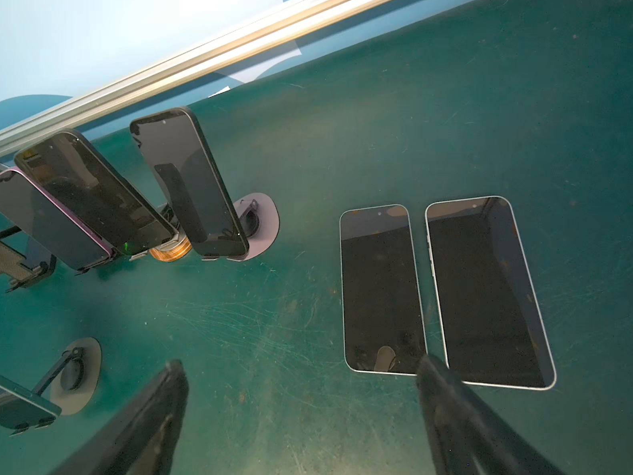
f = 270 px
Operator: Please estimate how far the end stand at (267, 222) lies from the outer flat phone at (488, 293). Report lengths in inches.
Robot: Looks like 9.2 in.
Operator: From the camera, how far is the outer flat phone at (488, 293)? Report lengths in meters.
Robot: That's 0.247 m.
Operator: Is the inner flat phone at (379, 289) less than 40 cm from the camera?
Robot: Yes.
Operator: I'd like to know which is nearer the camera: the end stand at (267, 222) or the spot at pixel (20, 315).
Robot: The end stand at (267, 222) is the nearer one.
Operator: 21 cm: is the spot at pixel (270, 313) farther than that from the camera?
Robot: Yes.
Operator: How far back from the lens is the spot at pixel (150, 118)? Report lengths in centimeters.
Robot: I'd estimate 21.3 cm.
